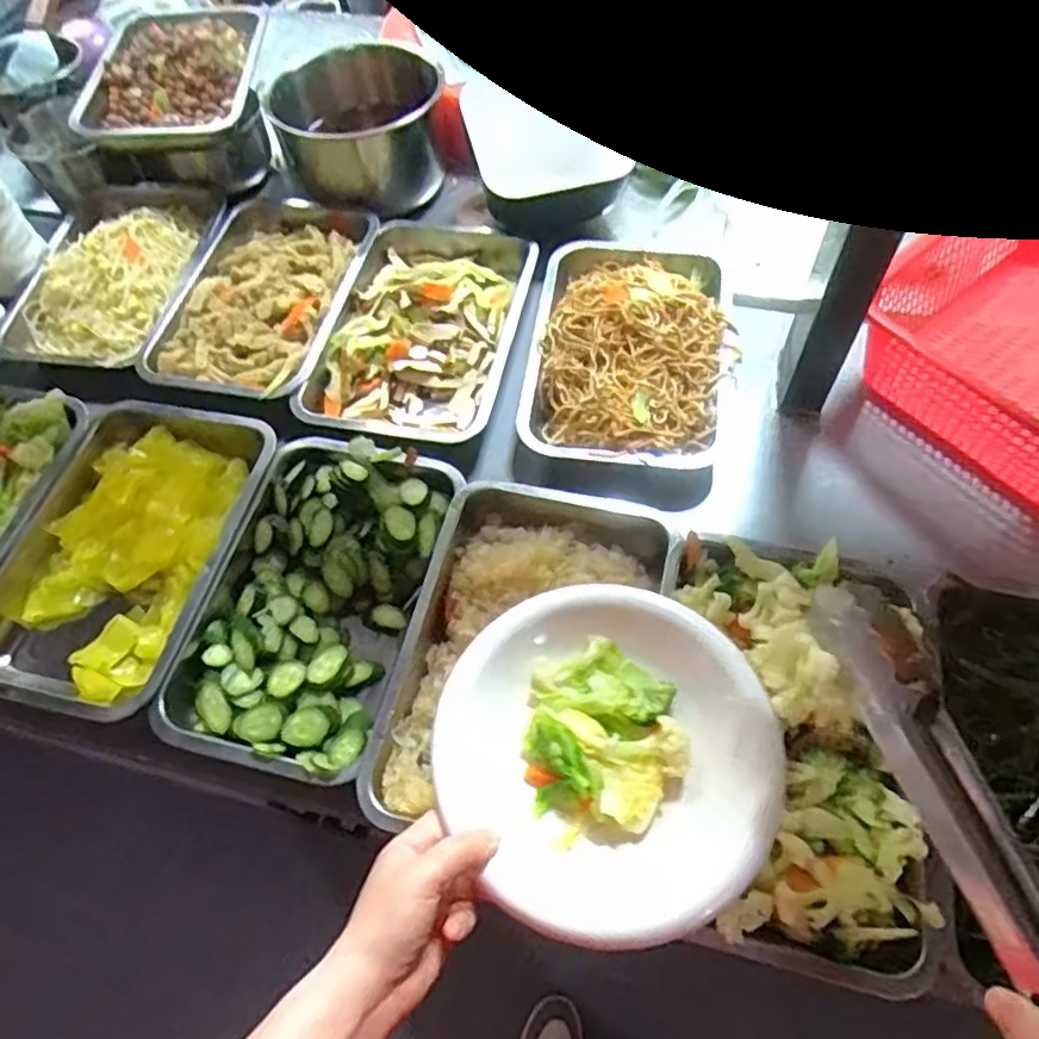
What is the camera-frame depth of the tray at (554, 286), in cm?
71.6
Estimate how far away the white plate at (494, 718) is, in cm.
45.0
